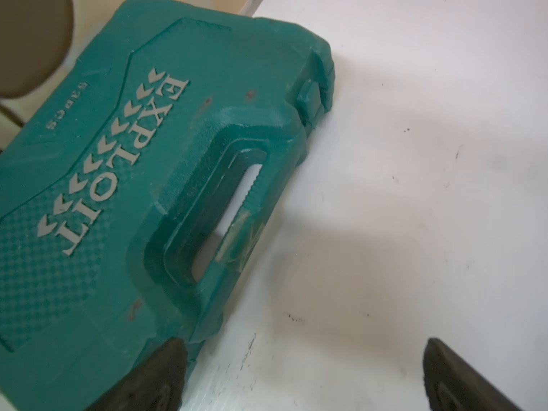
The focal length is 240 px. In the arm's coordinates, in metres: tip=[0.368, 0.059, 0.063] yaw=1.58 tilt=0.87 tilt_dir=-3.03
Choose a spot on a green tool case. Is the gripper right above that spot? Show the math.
Green tool case: pixel (109, 187)
Spot straight below the gripper: (315, 341)
Gap right in the picture ≈ -0.115 m
Gap up in the picture ≈ 0.078 m
Picture right, in the arm's axes = (cos(yaw), sin(yaw)) = (cos(1.58), sin(1.58)) = (-0.009, 1.000)
Picture up, in the arm's axes = (-sin(yaw), cos(yaw)) = (-1.000, -0.009)
Move = gap right × picture right + gap up × picture up = -0.115 × (-0.009, 1.000) + 0.078 × (-1.000, -0.009) = (-0.077, -0.116) m
Goal = tip + move = (0.368, 0.059) + (-0.077, -0.116) = (0.291, -0.057) m
Length of the move = √((-0.077)² + (-0.116)²) = 0.139 m
Lined up (within 0.02 m)? 0.139 ≥ 0.02, so no
